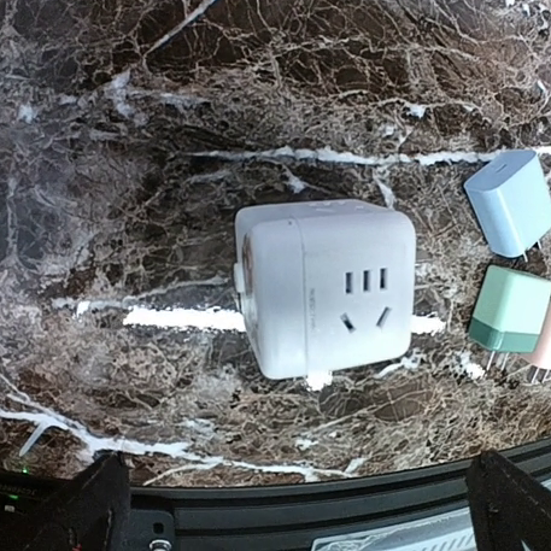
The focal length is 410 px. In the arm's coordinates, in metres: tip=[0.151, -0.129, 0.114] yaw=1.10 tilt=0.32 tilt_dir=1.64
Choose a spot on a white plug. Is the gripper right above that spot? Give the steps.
White plug: at (323, 268)
Spot straight below the gripper: (243, 335)
Gap right in the image ~ 0.022 m
Gap up in the image ~ 0.040 m
Image right, in the arm's axes = (cos(yaw), sin(yaw)) = (cos(1.10), sin(1.10)) = (0.454, 0.891)
Image up, in the arm's axes = (-sin(yaw), cos(yaw)) = (-0.891, 0.454)
Move = gap right * image right + gap up * image up = 0.022 * (0.454, 0.891) + 0.040 * (-0.891, 0.454) = (-0.026, 0.038) m
Target = tip + move = (0.151, -0.129) + (-0.026, 0.038) = (0.125, -0.091) m
Distance to move = sqrt((-0.026)**2 + 0.038**2) = 0.046 m
Lined up (within 0.02 m)? 0.046 >= 0.02, so no
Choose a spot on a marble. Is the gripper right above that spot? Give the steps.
Marble: at (104, 113)
Spot straight below the gripper: (243, 335)
Gap right in the image ~ -0.053 m
Gap up in the image ~ 0.098 m
Image right, in the arm's axes = (cos(yaw), sin(yaw)) = (cos(1.10), sin(1.10)) = (0.454, 0.891)
Image up, in the arm's axes = (-sin(yaw), cos(yaw)) = (-0.891, 0.454)
Move = gap right * image right + gap up * image up = -0.053 * (0.454, 0.891) + 0.098 * (-0.891, 0.454) = (-0.111, -0.003) m
Target = tip + move = (0.151, -0.129) + (-0.111, -0.003) = (0.040, -0.132) m
Distance to move = sqrt((-0.111)**2 + (-0.003)**2) = 0.111 m
Lined up (within 0.02 m)? 0.111 >= 0.02, so no
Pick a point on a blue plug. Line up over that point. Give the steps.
Blue plug: at (509, 194)
Spot straight below the gripper: (243, 335)
Gap right in the image ~ 0.129 m
Gap up in the image ~ 0.060 m
Image right, in the arm's axes = (cos(yaw), sin(yaw)) = (cos(1.10), sin(1.10)) = (0.454, 0.891)
Image up, in the arm's axes = (-sin(yaw), cos(yaw)) = (-0.891, 0.454)
Move = gap right * image right + gap up * image up = 0.129 * (0.454, 0.891) + 0.060 * (-0.891, 0.454) = (0.005, 0.142) m
Target = tip + move = (0.151, -0.129) + (0.005, 0.142) = (0.156, 0.013) m
Distance to move = sqrt(0.005**2 + 0.142**2) = 0.142 m
Lined up already (within 0.02 m)? 0.142 >= 0.02, so no
